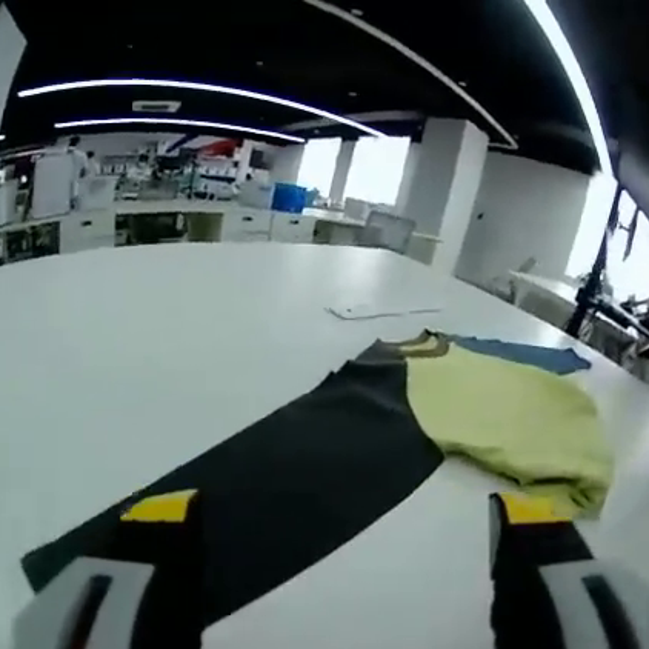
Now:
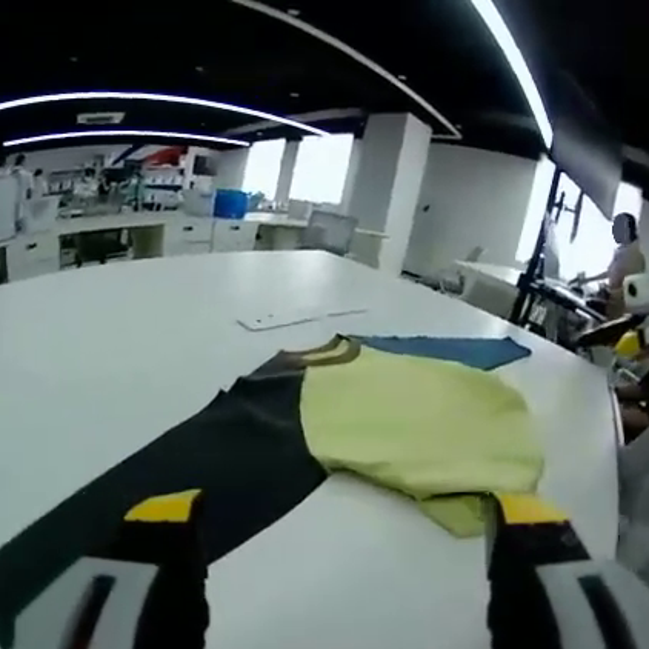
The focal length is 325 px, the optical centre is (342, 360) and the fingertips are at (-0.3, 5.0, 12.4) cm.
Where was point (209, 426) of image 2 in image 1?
[319, 407]
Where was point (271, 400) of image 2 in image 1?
[379, 385]
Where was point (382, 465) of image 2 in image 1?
[495, 449]
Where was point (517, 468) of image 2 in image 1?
[596, 464]
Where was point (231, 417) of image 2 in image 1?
[342, 398]
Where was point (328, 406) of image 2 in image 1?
[434, 395]
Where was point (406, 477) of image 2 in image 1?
[515, 462]
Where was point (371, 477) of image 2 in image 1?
[482, 461]
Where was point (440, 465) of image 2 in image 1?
[539, 453]
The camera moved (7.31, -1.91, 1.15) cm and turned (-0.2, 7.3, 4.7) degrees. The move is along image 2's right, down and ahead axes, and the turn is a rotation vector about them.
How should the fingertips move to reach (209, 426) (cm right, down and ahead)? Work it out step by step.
Match in image 1: (319, 407)
Lens distortion: too large to triangulate
Estimated depth ≈ 28.6 cm
Right of the camera ≈ -12.6 cm
Down from the camera ≈ 6.3 cm
From the fingertips = (right, down, depth) - fingertips = (-12.6, 6.3, 28.6) - (-0.3, 5.0, 12.4) = (-12.3, 1.3, 16.2) cm
Is that point where the fingertips would close? no
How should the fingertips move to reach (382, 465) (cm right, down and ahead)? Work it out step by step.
Match in image 1: (495, 449)
Lens distortion: too large to triangulate
Estimated depth ≈ 26.5 cm
Right of the camera ≈ 3.4 cm
Down from the camera ≈ 8.9 cm
From the fingertips = (right, down, depth) - fingertips = (3.4, 8.9, 26.5) - (-0.3, 5.0, 12.4) = (3.7, 3.9, 14.1) cm
Is that point where the fingertips would close? no
